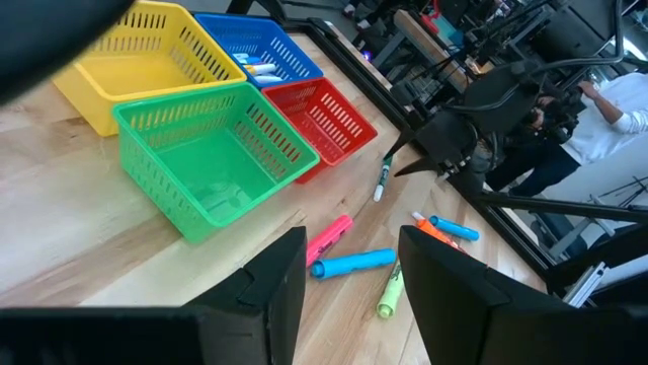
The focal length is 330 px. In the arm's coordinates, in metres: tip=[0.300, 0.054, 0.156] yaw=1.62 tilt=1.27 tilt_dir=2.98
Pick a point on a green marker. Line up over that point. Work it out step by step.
Green marker: at (386, 308)
Going straight down, the gripper lands: below the image
Error right in the image ≈ 0.166 m
Error up in the image ≈ 0.098 m
Image right, in the arm's axes = (cos(yaw), sin(yaw)) = (cos(1.62), sin(1.62)) = (-0.049, 0.999)
Image up, in the arm's axes = (-sin(yaw), cos(yaw)) = (-0.999, -0.049)
Move = error right · image right + error up · image up = 0.166 · (-0.049, 0.999) + 0.098 · (-0.999, -0.049) = (-0.106, 0.161) m
Goal = tip + move = (0.300, 0.054) + (-0.106, 0.161) = (0.194, 0.215) m
Length of the move = √((-0.106)² + 0.161²) = 0.193 m
Lined up to begin with (within 0.02 m)? 0.193 ≥ 0.02, so no
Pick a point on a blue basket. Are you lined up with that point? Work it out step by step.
Blue basket: at (250, 35)
Going straight down, the gripper lands: below the image
Error right in the image ≈ -0.068 m
Error up in the image ≈ 0.416 m
Image right, in the arm's axes = (cos(yaw), sin(yaw)) = (cos(1.62), sin(1.62)) = (-0.049, 0.999)
Image up, in the arm's axes = (-sin(yaw), cos(yaw)) = (-0.999, -0.049)
Move = error right · image right + error up · image up = -0.068 · (-0.049, 0.999) + 0.416 · (-0.999, -0.049) = (-0.412, -0.088) m
Goal = tip + move = (0.300, 0.054) + (-0.412, -0.088) = (-0.112, -0.034) m
Length of the move = √((-0.412)² + (-0.088)²) = 0.421 m
Lined up (within 0.02 m)? 0.421 ≥ 0.02, so no
